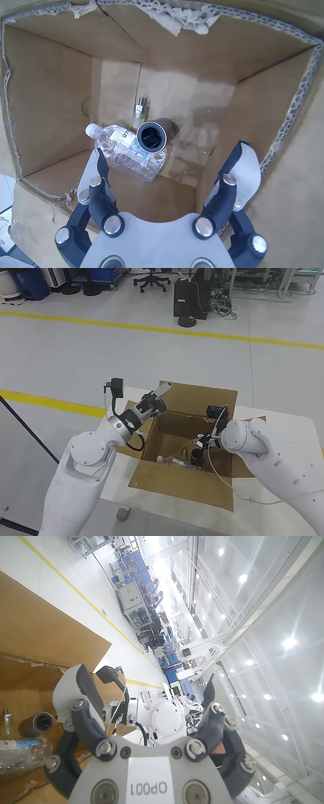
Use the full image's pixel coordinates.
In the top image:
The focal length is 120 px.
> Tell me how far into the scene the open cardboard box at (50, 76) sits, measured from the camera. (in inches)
7.8 inches
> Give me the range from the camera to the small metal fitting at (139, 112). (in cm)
24.3 centimetres
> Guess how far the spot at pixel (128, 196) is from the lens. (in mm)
215 millimetres
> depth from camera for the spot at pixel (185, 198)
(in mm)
243 millimetres
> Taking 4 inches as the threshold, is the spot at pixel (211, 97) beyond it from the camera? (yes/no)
yes
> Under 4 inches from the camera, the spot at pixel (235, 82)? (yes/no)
no
